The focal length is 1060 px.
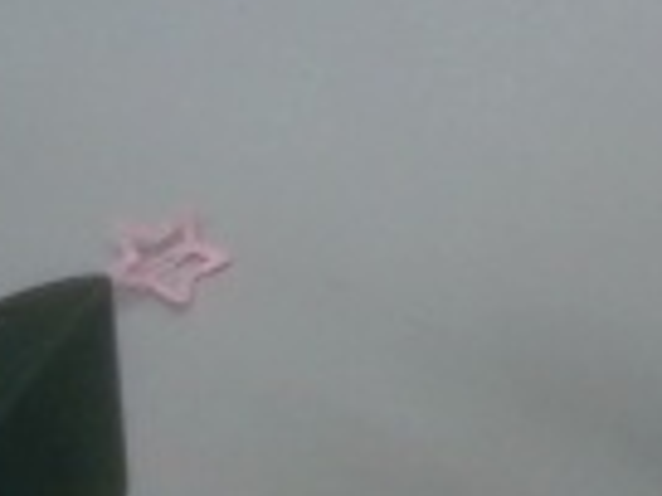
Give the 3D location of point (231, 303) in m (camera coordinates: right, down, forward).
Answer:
(-0.022, 0.013, 0.245)

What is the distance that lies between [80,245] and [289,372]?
0.216ft

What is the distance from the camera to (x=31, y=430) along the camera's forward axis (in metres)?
0.08

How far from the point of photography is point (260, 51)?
1.028 ft

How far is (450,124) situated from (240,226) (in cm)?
6.5

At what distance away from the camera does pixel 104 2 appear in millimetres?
336

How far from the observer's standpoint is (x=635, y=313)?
0.24m

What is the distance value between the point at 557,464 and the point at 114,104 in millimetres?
161

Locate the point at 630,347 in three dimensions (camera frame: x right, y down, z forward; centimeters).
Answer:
(6.6, 2.2, 22.8)

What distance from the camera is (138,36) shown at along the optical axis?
323 millimetres

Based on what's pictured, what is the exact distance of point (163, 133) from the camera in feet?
0.95

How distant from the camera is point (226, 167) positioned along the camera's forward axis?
278 millimetres

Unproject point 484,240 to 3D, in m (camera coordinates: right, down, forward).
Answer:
(0.037, -0.002, 0.254)

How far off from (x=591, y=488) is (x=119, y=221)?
132 mm

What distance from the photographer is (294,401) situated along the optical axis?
225 millimetres

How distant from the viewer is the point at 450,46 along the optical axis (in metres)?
0.31

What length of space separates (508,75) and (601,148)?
3.9 centimetres
